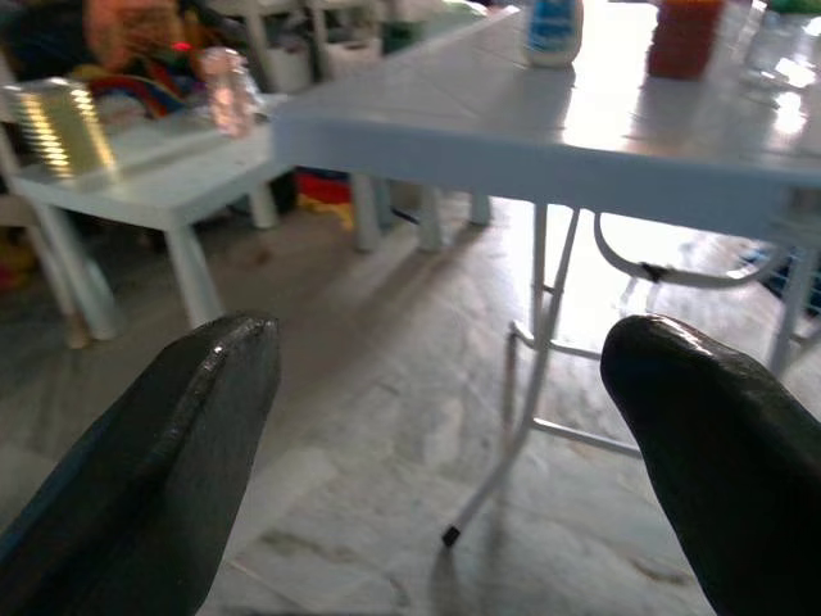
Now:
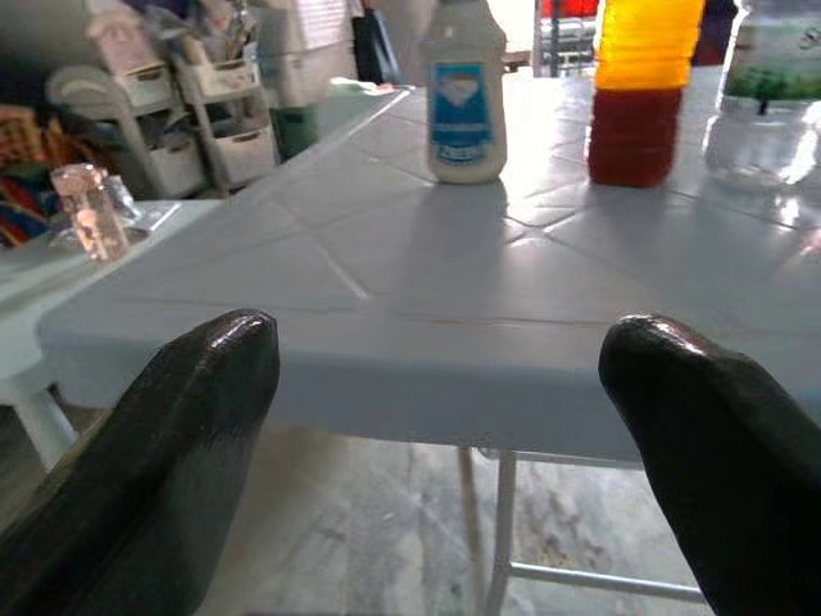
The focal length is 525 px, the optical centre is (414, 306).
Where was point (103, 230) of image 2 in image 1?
[235, 109]
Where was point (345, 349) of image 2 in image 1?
[457, 131]
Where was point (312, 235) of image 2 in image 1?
[435, 85]
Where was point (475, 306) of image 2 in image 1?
[540, 122]
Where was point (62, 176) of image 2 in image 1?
[207, 56]
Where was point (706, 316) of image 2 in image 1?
[683, 137]
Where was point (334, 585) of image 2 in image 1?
[386, 424]
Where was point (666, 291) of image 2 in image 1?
[665, 127]
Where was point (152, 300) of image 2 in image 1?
[333, 105]
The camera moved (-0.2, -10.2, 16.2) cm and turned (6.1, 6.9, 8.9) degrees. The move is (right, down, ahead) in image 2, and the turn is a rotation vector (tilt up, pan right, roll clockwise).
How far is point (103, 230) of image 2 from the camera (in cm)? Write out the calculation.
Match in image 1: (235, 109)
Lens distortion: small
Without the rotation = (235, 109) rotated by (-6.1, -6.9, -8.9) degrees = (143, 197)
Parallax in x = 143 - 103 = 40 px
Pixels from centre = 143 - 414 = -271 px
Depth = (focal length × move right - pixels from centre × move ahead) / parallax = (525 × (-0.2) - (-271) × 16.2) / 40 = (-105 - (-4390.2)) / 40 = 4285.2 / 40 = 107.1 cm
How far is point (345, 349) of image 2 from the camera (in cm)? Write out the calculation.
Match in image 1: (457, 131)
Lens distortion: small
Without the rotation = (457, 131) rotated by (-6.1, -6.9, -8.9) degrees = (371, 191)
Parallax in y = 191 - 349 = -158 px
Pixels from centre = 191 - 306 = -115 px
Depth = (focal length × move down - pixels from centre × move ahead) / parallax = (525 × (-10.2) - (-115) × 16.2) / (-158) = (-5355 - (-1863)) / (-158) = -3492 / (-158) = 22.1 cm
